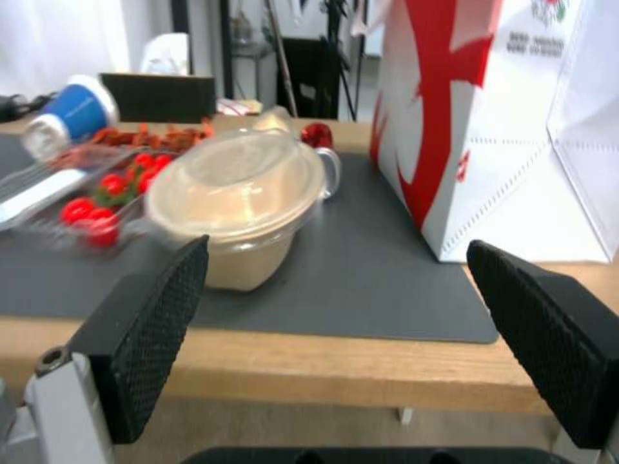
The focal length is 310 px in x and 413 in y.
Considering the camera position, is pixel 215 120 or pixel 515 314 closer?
pixel 515 314

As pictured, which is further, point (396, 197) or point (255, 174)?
point (396, 197)

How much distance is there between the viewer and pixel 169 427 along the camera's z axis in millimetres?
1032

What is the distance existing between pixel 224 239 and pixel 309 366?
0.09 metres

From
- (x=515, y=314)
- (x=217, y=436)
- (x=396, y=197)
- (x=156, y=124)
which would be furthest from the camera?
(x=217, y=436)

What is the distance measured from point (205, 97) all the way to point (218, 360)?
635 mm

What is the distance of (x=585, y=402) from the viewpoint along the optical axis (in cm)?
7.2

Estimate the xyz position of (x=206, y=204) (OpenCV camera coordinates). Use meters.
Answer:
(-0.079, -0.015, 0.240)

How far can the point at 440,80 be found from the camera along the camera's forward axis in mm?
308

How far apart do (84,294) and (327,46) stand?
2.08 m

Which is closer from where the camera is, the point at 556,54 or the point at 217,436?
the point at 556,54

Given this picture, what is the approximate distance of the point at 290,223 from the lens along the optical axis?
246 millimetres

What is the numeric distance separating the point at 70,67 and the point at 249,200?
794 millimetres

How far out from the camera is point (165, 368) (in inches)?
3.57

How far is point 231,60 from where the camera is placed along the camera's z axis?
4.541 ft

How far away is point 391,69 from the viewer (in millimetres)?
431

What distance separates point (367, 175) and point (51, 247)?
410mm

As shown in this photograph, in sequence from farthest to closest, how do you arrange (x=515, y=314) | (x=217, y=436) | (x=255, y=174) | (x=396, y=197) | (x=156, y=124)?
(x=217, y=436) → (x=156, y=124) → (x=396, y=197) → (x=255, y=174) → (x=515, y=314)

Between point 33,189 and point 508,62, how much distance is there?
515mm

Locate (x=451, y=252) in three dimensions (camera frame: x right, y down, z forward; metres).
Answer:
(0.142, 0.016, 0.313)

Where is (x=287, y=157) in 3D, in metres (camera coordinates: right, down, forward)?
(-0.021, -0.049, 0.281)

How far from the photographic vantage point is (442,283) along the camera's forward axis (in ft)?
0.96

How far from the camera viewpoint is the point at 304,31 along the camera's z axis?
8.605ft
